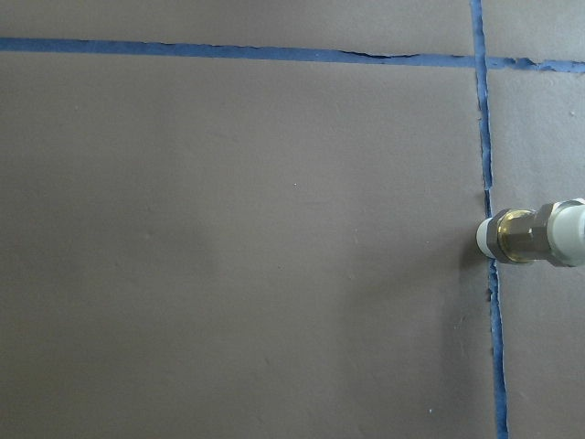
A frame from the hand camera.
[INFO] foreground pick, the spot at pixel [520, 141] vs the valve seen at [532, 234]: The valve seen at [532, 234]
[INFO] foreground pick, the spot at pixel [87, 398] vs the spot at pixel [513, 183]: The spot at pixel [87, 398]
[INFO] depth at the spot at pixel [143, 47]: 309mm
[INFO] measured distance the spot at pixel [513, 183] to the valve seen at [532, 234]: 87mm
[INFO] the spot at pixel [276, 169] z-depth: 315mm
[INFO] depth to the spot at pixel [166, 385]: 291mm
